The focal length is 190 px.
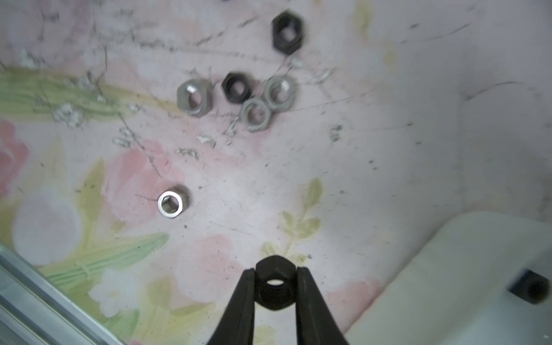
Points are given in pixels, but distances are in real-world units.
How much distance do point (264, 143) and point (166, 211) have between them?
0.319 feet

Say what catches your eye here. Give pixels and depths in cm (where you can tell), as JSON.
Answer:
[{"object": "lone silver nut", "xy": [170, 203], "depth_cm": 16.4}, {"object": "black nut", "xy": [273, 293], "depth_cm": 9.3}, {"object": "white storage box", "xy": [447, 269]}, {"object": "counter", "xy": [373, 150], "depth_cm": 16.4}]

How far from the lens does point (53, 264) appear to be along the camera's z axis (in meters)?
0.172

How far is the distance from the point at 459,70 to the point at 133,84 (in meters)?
0.268

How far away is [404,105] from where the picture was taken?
16.0 centimetres

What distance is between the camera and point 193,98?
0.522 feet

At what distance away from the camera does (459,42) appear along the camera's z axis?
0.513ft

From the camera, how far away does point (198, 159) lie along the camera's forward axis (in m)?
0.165

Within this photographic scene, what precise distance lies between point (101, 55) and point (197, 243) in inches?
6.51

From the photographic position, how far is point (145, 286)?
0.174m

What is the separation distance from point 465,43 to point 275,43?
15.4 cm

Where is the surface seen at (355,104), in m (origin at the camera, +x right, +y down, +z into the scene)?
(0.069, -0.051, 0.160)

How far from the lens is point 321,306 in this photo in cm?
7.0

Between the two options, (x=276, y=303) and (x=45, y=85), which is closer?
(x=276, y=303)

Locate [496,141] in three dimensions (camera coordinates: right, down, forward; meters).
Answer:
(0.189, -0.022, 0.163)

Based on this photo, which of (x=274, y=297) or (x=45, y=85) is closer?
(x=274, y=297)

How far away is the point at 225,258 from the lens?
0.564 feet
